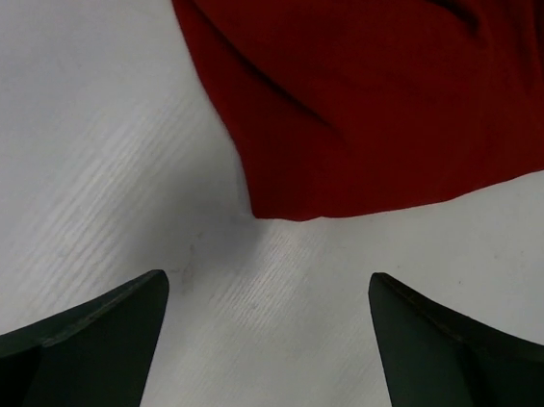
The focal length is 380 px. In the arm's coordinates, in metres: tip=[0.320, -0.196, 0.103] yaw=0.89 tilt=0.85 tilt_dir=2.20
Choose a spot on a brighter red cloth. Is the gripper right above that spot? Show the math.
Brighter red cloth: pixel (359, 106)
Spot straight below the gripper: (236, 257)
Offset right in the image ~ 0.054 m
Offset up in the image ~ 0.079 m
Image right, in the arm's axes = (cos(yaw), sin(yaw)) = (cos(0.89), sin(0.89)) = (0.629, 0.777)
Image up, in the arm's axes = (-sin(yaw), cos(yaw)) = (-0.777, 0.629)
Move = offset right * image right + offset up * image up = 0.054 * (0.629, 0.777) + 0.079 * (-0.777, 0.629) = (-0.027, 0.092) m
New position = tip + move = (0.320, -0.196) + (-0.027, 0.092) = (0.293, -0.104) m
Length of the move = sqrt((-0.027)**2 + 0.092**2) = 0.096 m
Lined up (within 0.02 m)? 0.096 >= 0.02, so no
